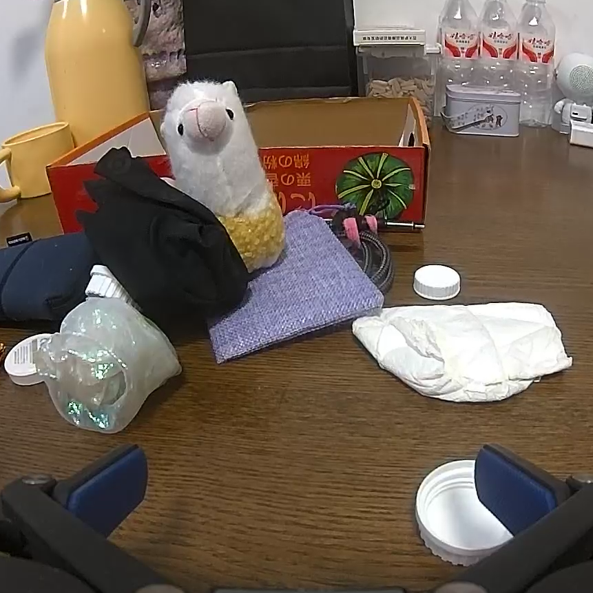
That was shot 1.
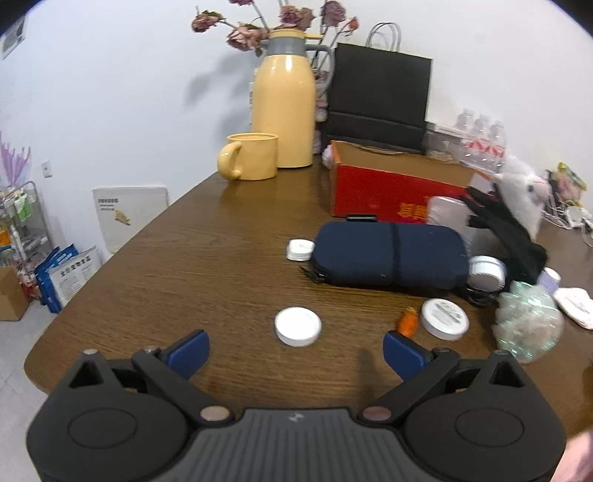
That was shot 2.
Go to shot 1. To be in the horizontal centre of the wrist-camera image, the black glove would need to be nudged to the right.
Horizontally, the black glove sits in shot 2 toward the right.
